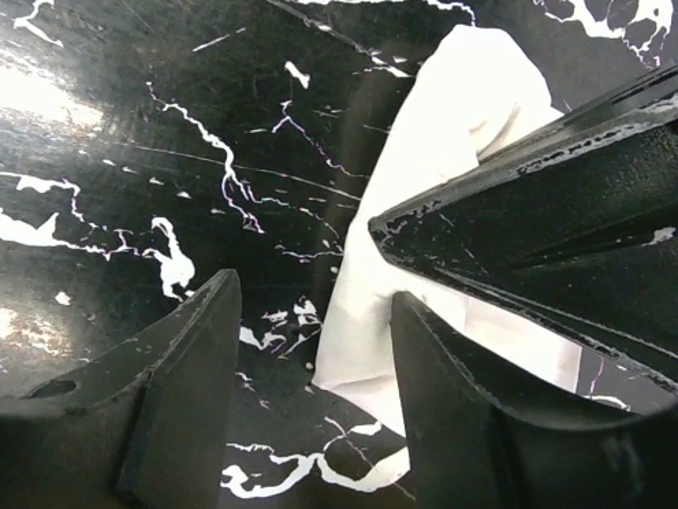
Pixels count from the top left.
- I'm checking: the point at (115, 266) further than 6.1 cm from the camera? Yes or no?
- yes
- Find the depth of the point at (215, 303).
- approximately 12.8 cm
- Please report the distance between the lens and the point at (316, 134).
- approximately 14.9 cm
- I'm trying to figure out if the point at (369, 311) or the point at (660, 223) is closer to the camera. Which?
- the point at (660, 223)
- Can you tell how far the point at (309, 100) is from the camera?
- approximately 14.6 cm
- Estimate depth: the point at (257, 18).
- approximately 13.5 cm
